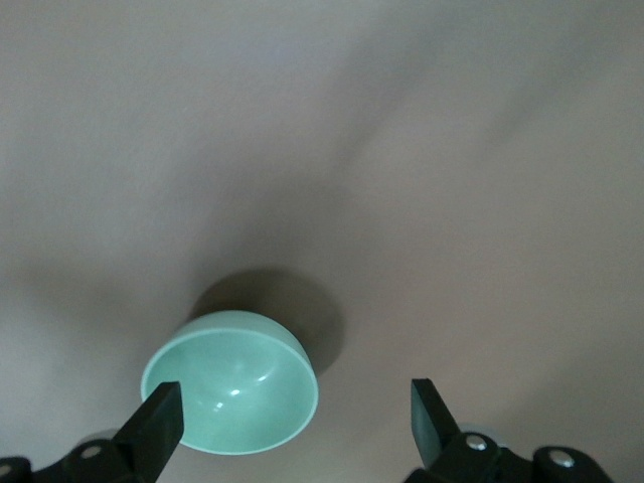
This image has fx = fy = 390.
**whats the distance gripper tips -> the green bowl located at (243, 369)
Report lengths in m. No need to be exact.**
0.17 m.

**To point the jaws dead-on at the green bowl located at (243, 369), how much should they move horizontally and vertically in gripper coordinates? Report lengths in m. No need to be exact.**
Left: 0.06 m, down: 0.06 m.

